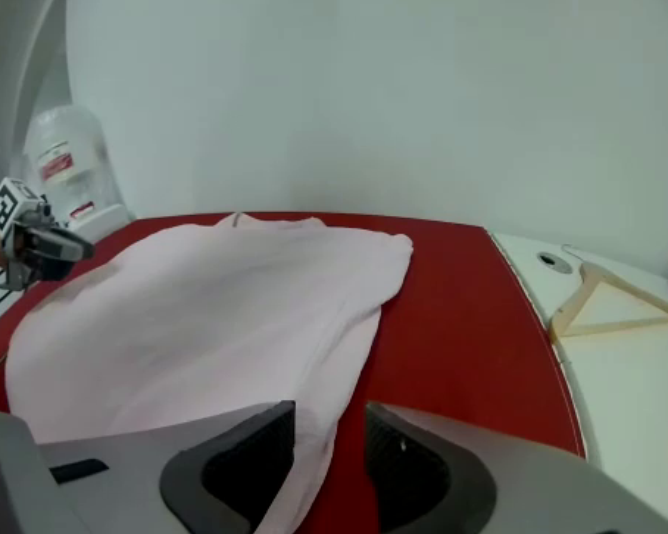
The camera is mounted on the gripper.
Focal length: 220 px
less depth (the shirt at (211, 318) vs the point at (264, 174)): the shirt at (211, 318)
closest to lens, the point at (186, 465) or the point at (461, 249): the point at (186, 465)
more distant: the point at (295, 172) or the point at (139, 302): the point at (295, 172)
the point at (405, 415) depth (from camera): 8.5cm
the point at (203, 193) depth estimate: 58.9cm
